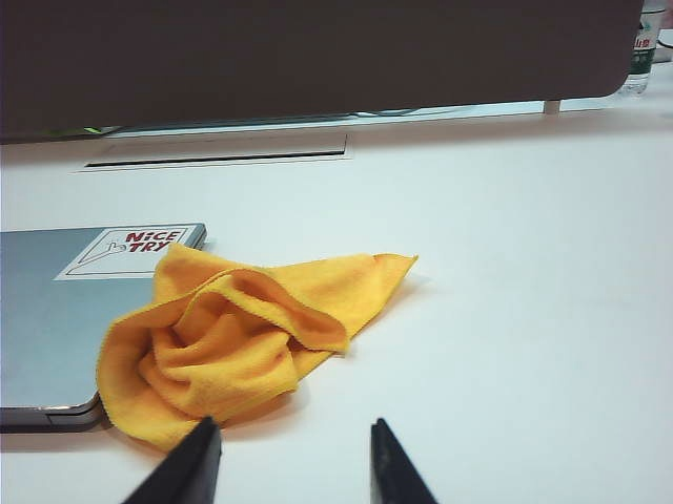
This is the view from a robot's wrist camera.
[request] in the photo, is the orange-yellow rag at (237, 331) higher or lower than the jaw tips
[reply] higher
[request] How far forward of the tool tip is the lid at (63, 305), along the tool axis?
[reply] 21.7cm
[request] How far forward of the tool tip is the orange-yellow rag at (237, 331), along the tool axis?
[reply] 17.0cm
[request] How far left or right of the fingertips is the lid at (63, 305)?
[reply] 20.3cm to the left
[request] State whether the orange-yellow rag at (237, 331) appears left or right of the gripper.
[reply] left
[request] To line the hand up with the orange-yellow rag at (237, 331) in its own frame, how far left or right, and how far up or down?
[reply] 6.2cm to the left / 12.2cm down
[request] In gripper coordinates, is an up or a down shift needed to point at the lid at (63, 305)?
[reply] down
